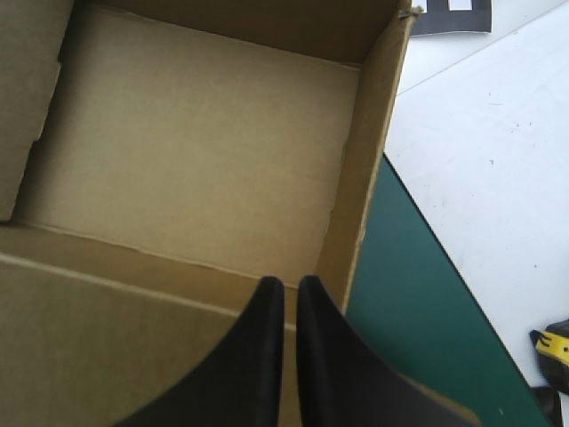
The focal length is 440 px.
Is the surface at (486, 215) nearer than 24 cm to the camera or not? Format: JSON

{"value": false}

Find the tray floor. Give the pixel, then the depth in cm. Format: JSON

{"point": [196, 151], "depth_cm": 30.8}

